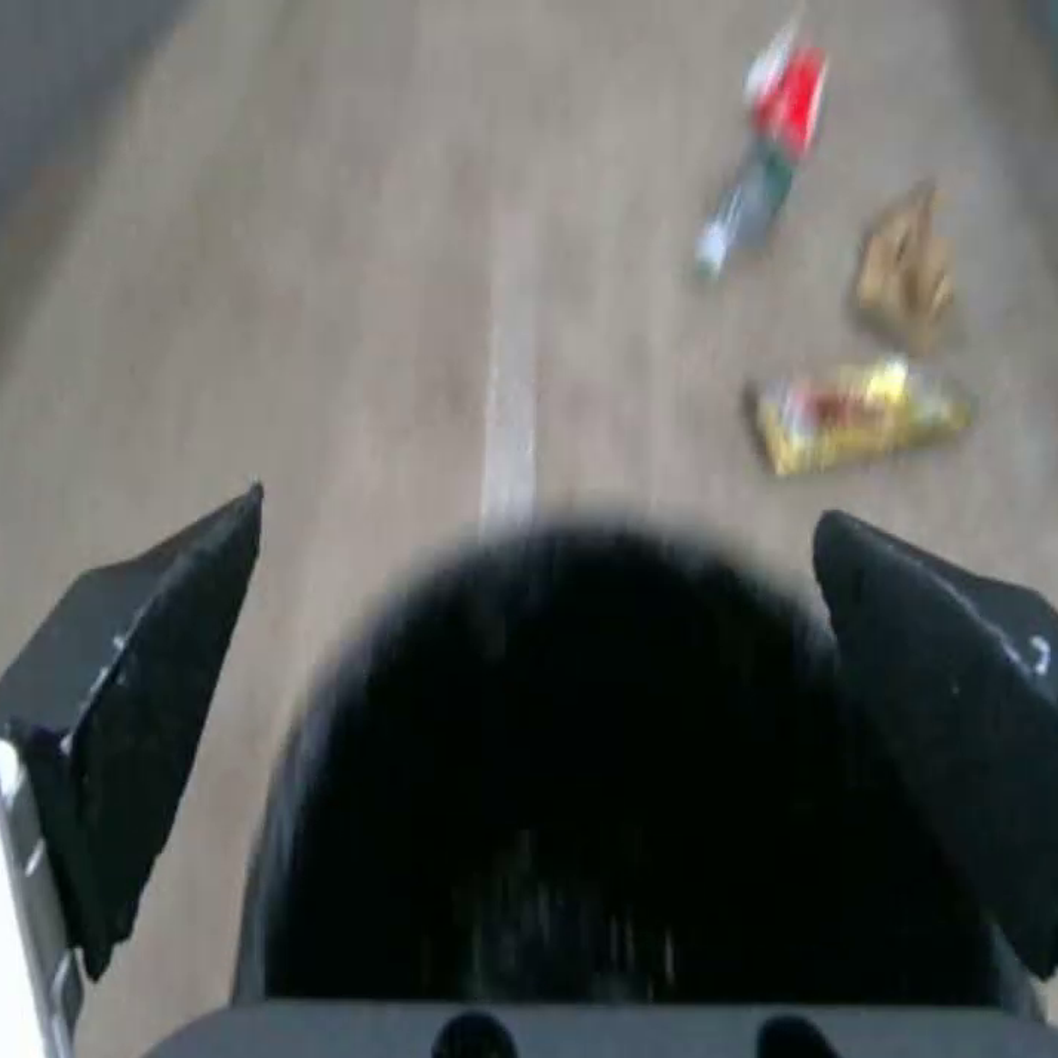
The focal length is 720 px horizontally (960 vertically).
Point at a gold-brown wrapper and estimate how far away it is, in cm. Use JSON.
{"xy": [854, 412], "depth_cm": 69.7}
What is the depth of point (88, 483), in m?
0.627
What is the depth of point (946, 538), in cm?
64.2
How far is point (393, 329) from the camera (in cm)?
73.0
